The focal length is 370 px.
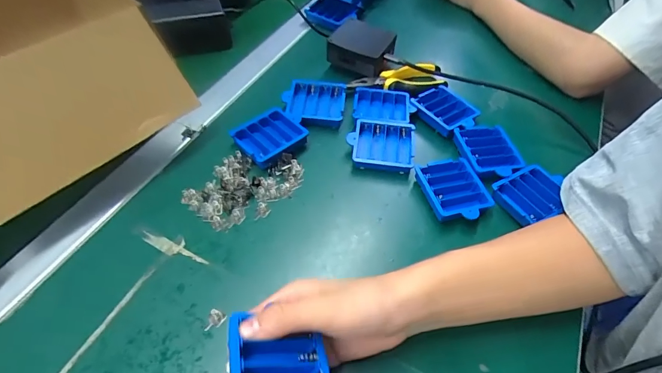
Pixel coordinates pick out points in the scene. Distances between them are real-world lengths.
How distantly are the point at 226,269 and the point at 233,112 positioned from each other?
0.213m

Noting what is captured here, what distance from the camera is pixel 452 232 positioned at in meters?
0.370

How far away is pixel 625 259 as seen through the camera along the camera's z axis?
0.914ft

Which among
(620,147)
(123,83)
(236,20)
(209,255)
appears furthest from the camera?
(236,20)

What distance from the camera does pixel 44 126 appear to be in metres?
0.418

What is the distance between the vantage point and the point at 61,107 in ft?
1.342

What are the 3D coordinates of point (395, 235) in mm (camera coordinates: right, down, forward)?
(67, 51, 377)

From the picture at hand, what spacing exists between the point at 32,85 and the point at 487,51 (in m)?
0.565

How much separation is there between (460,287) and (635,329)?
0.482 feet

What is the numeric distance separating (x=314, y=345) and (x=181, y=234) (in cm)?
19.0

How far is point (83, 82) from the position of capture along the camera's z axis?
1.291ft

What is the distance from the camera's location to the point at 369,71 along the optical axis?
50.6 centimetres

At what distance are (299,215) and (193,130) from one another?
181 millimetres

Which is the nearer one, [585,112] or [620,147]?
[620,147]

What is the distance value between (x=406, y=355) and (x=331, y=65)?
39.3 centimetres

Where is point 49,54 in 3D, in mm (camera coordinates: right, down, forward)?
(-264, -124, 369)

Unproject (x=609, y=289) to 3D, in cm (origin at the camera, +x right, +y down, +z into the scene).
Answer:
(23.2, 8.6, 29.3)

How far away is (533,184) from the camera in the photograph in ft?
1.303

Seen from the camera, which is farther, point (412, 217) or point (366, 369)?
point (412, 217)

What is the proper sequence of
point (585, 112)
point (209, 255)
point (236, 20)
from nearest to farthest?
point (209, 255) < point (585, 112) < point (236, 20)

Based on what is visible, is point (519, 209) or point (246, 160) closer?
point (519, 209)

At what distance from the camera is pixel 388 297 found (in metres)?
0.261

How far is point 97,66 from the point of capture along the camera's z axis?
382 mm
